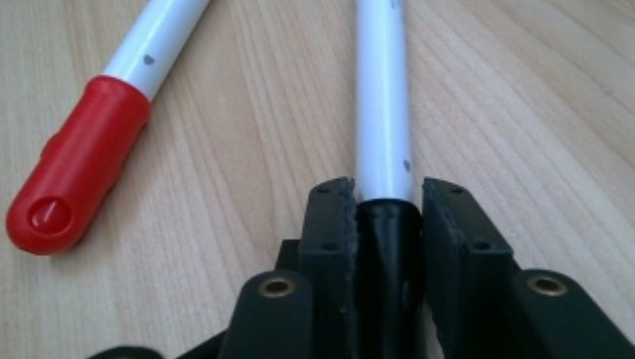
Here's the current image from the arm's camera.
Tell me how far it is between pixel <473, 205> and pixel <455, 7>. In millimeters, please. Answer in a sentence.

Pixel <455, 7> lies at a distance from pixel <473, 205> of about 99 millimetres.

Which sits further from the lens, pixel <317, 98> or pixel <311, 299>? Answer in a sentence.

Comparing pixel <317, 98> and pixel <311, 299>, the more distant object is pixel <317, 98>.

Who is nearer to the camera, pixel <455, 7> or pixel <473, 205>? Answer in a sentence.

Out of pixel <455, 7> and pixel <473, 205>, closest to the camera is pixel <473, 205>.

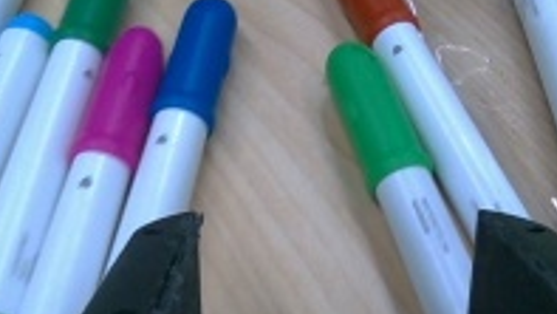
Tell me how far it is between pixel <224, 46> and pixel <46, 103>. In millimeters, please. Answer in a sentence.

Pixel <46, 103> lies at a distance from pixel <224, 46> of about 51 millimetres.

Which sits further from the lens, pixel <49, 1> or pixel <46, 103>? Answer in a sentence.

Comparing pixel <49, 1> and pixel <46, 103>, the more distant object is pixel <49, 1>.

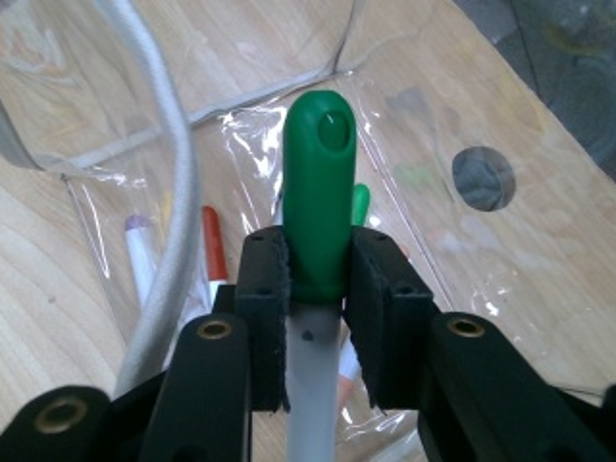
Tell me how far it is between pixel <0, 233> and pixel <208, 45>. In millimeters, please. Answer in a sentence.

Pixel <208, 45> lies at a distance from pixel <0, 233> of about 184 millimetres.

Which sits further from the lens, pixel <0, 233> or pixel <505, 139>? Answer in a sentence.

Comparing pixel <0, 233> and pixel <505, 139>, the more distant object is pixel <505, 139>.

